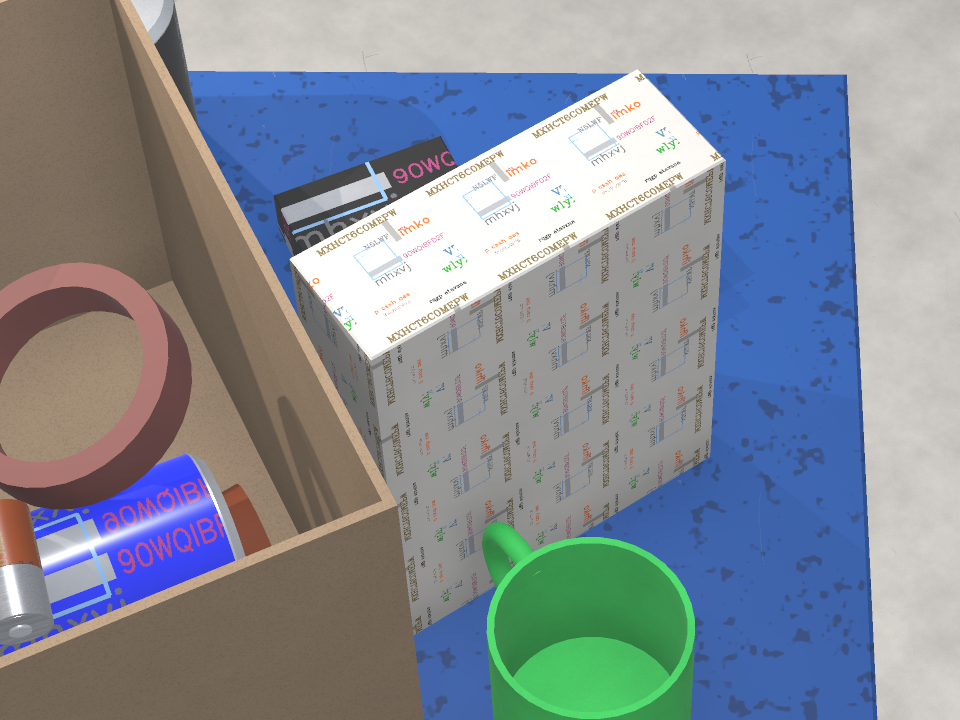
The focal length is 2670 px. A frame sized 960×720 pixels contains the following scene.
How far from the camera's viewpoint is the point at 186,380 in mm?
1061

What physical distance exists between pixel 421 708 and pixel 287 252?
30.1cm

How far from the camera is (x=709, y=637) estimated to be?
45.86 inches

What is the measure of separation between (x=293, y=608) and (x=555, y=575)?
0.567 ft

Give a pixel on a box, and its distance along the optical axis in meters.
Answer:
[529,332], 1.049 meters

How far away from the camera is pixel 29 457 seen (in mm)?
1230

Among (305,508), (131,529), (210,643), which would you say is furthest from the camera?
(305,508)

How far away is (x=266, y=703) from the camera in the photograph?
3.340 ft

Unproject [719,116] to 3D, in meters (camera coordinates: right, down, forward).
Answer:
(0.120, -0.122, 1.335)

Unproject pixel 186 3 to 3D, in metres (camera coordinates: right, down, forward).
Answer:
(-0.282, -0.343, 2.566)

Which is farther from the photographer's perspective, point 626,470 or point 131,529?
point 626,470

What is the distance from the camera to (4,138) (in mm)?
1161

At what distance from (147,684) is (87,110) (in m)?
0.31

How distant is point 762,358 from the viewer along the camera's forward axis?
124.9 centimetres

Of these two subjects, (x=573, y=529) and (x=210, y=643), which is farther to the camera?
(x=573, y=529)

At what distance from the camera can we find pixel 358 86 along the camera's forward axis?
1356 millimetres

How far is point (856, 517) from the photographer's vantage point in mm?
1197

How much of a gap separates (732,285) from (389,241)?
0.29 metres

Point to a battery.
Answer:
(21, 577)
